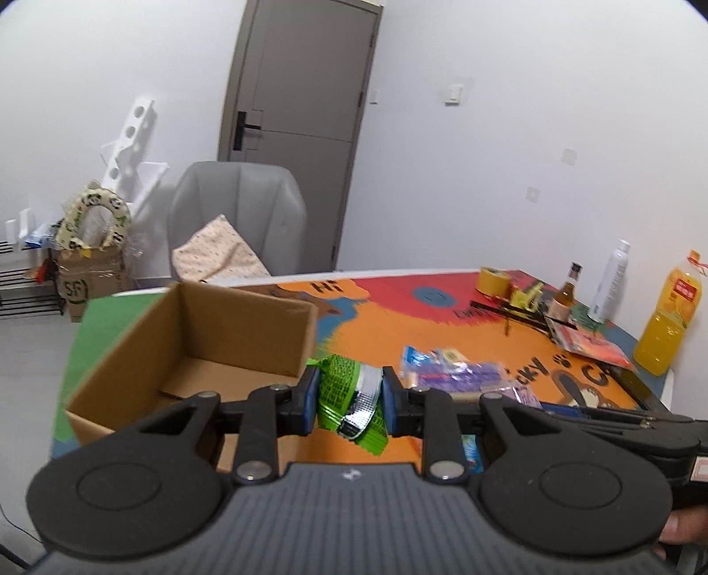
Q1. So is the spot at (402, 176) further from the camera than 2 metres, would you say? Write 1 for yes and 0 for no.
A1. 0

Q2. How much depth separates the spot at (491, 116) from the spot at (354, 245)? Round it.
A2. 1.1 metres more distance.

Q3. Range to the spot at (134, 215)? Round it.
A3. Roughly 1.4 metres.

